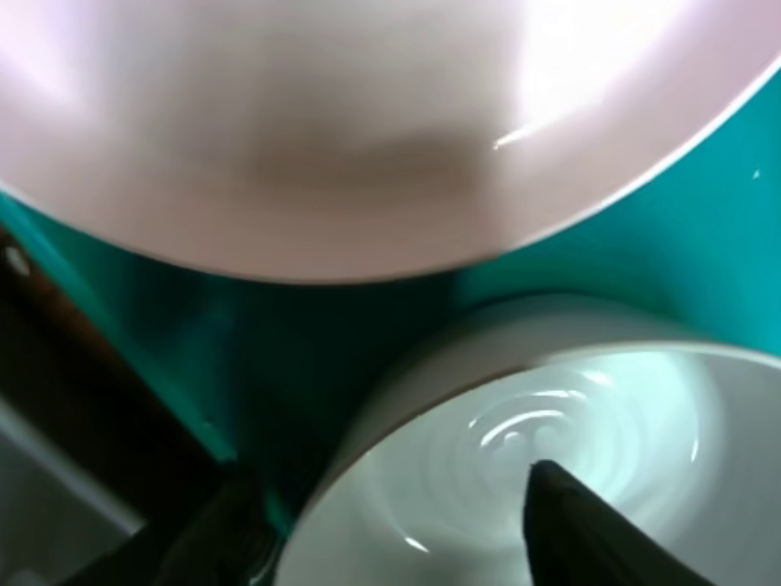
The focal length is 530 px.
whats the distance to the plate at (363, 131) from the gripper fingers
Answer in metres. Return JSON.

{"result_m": 0.065}

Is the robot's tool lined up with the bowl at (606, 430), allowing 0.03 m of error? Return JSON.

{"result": false}

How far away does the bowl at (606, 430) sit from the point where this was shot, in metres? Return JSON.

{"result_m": 0.133}

